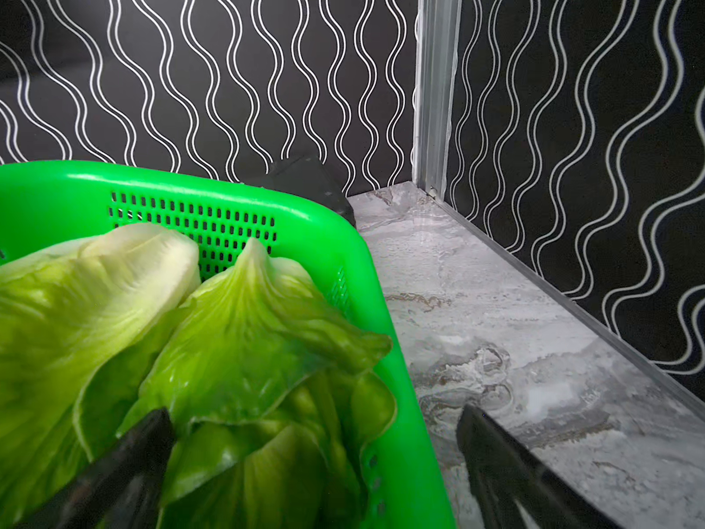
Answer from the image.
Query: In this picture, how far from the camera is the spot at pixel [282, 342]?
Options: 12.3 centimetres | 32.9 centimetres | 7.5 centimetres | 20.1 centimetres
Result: 12.3 centimetres
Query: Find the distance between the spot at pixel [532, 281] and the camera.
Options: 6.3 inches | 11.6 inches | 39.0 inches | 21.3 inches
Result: 11.6 inches
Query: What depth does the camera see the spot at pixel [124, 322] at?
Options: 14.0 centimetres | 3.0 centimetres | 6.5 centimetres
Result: 14.0 centimetres
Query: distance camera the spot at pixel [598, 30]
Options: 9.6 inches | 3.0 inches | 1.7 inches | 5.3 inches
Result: 9.6 inches
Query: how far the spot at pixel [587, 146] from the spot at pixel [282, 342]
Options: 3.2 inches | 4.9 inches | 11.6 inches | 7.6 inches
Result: 11.6 inches
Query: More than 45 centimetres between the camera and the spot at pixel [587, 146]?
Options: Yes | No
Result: No
